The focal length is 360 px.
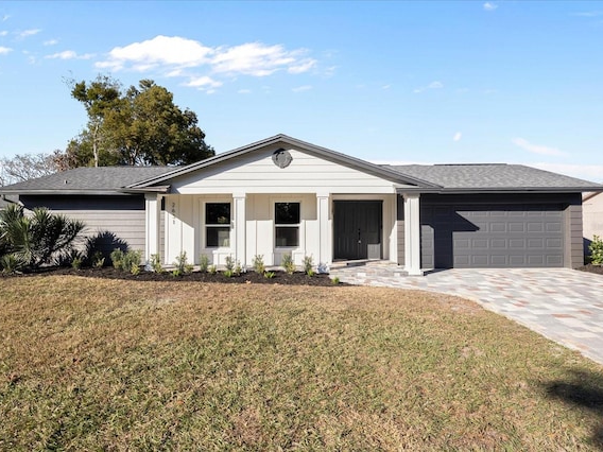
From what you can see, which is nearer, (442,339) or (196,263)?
(442,339)

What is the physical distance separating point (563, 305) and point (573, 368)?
354 centimetres

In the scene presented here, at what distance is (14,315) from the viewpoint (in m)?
5.58

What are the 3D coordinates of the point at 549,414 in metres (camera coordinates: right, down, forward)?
(2.18, 1.66, 3.20)

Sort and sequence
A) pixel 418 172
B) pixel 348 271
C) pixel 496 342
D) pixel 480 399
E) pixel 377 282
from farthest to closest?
pixel 418 172 → pixel 348 271 → pixel 377 282 → pixel 496 342 → pixel 480 399

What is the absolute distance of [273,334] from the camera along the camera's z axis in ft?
16.3

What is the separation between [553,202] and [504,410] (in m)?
10.9

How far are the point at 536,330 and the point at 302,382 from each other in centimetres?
383

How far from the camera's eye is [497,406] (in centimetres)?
332

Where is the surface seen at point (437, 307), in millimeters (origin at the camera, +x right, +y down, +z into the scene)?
(2458, 1465, 6499)

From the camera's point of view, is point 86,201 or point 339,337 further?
point 86,201

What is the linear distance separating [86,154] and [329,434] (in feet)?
101

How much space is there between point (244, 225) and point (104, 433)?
773 centimetres

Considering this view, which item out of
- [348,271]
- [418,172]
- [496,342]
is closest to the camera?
[496,342]

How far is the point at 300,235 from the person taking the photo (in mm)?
11941

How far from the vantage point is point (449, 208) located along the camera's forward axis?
11919mm

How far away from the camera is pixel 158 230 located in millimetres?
10335

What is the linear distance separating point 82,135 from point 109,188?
68.6 ft

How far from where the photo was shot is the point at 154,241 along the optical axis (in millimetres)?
10215

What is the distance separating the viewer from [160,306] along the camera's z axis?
6.24 m

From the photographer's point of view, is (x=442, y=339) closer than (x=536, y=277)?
Yes

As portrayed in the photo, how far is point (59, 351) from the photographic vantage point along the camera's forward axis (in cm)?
431

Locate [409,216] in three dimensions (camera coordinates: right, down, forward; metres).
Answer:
(3.15, -0.26, 10.52)
